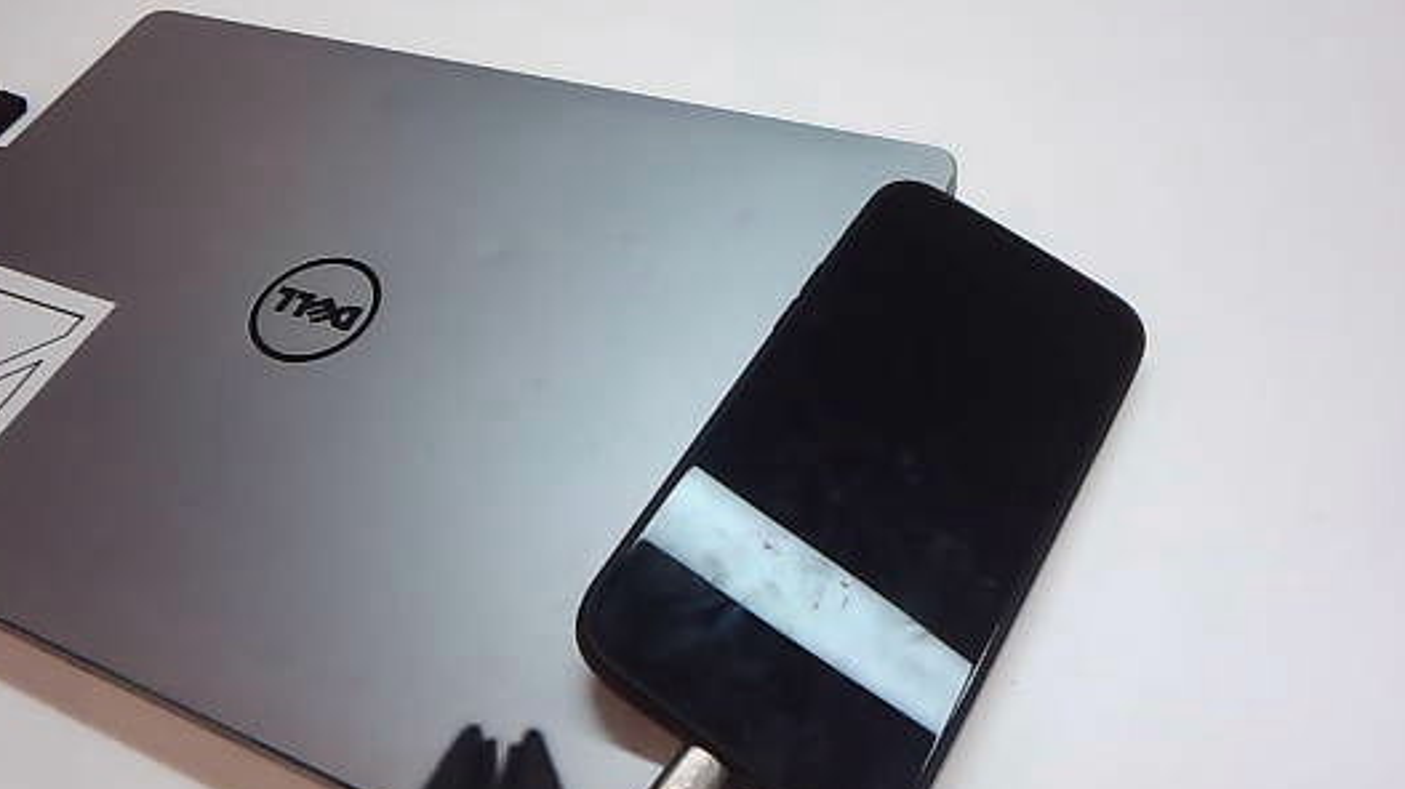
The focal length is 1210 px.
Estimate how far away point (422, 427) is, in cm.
32.4
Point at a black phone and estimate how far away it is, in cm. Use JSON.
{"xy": [873, 489], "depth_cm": 28.1}
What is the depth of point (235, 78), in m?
0.442
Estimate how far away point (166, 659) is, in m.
0.293
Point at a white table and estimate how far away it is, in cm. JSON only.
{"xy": [1273, 75], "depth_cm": 38.3}
